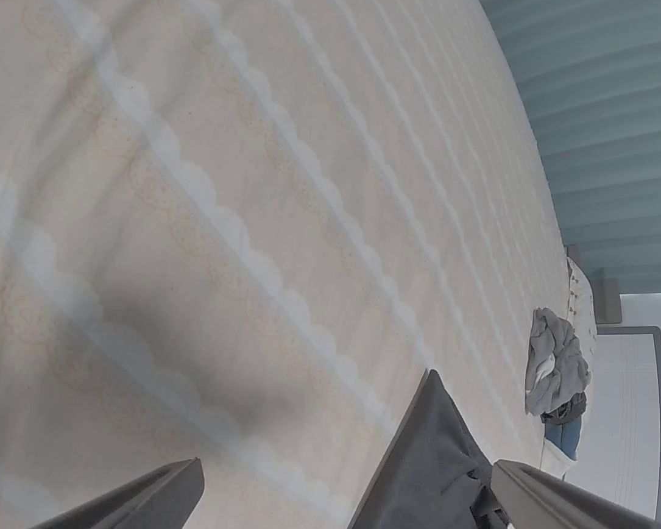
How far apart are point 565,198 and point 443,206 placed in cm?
153.7

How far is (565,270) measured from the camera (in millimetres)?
1152

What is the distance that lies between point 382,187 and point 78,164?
208 mm

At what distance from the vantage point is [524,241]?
0.607m

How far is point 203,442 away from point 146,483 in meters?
0.069

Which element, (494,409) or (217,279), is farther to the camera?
(494,409)

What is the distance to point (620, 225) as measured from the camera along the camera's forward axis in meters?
1.264

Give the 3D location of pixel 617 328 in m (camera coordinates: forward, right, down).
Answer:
(1.218, 1.460, 0.267)

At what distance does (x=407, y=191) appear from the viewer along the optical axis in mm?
284

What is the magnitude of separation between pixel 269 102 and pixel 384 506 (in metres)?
0.287

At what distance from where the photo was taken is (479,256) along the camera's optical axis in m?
0.393

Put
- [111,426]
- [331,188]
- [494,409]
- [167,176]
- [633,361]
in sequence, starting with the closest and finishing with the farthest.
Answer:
[111,426]
[167,176]
[331,188]
[494,409]
[633,361]

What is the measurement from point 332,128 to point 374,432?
0.742ft

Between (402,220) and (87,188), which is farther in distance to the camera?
(402,220)

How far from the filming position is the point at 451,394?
301mm

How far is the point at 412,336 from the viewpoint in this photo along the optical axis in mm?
260

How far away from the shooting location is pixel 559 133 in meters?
1.223

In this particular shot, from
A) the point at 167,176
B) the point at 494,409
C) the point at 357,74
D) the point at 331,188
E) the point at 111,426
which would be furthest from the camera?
the point at 494,409

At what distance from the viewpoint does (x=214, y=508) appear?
0.399ft

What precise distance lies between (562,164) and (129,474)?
1793mm

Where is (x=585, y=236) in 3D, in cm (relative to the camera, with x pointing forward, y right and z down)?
(143.1, 137.8, -20.0)

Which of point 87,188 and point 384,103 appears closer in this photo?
point 87,188

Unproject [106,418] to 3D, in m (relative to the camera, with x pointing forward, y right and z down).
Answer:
(0.101, -0.092, 0.058)
